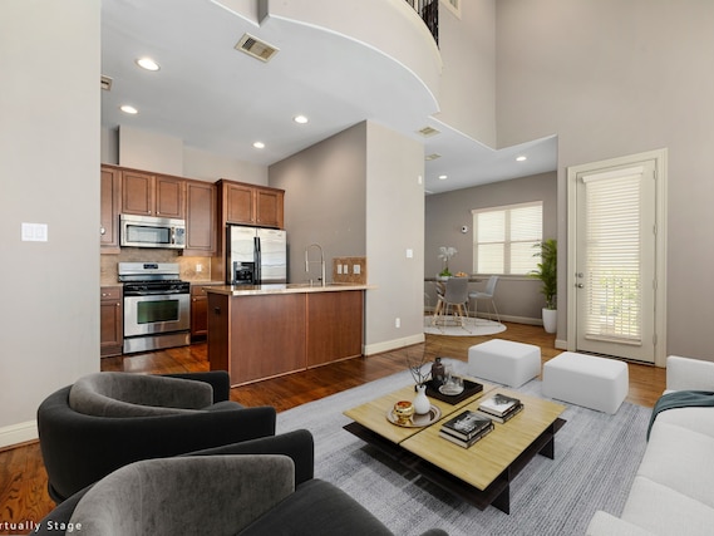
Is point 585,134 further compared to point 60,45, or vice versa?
point 585,134

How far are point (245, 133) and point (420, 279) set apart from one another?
327 centimetres

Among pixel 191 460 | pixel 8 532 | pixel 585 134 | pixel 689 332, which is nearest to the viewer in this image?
pixel 191 460

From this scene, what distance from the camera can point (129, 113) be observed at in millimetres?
4237

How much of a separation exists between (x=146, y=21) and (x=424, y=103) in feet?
8.52

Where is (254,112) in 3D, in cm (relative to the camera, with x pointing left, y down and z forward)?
(123, -188, 406)

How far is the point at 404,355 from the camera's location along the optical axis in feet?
13.7

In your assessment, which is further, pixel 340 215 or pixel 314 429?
pixel 340 215

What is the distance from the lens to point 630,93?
12.5ft

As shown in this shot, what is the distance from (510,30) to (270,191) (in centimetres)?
452

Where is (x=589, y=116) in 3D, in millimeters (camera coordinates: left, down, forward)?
(-3005, -1958, 4131)

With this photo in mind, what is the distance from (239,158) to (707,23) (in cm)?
635

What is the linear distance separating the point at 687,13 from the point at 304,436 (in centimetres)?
555

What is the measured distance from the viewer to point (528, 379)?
10.3 feet

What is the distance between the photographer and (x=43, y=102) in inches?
87.3

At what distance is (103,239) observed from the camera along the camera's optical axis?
14.4 feet

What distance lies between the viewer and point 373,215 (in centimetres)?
426

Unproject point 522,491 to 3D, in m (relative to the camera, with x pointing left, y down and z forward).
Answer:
(-0.84, 1.13, 1.63)

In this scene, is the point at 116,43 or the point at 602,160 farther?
the point at 602,160

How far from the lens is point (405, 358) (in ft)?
13.3

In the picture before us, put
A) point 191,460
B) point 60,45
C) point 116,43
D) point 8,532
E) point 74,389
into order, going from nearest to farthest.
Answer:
point 191,460 < point 74,389 < point 8,532 < point 60,45 < point 116,43

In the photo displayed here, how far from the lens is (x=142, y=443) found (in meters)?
1.06

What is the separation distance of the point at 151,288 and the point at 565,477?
16.1 feet
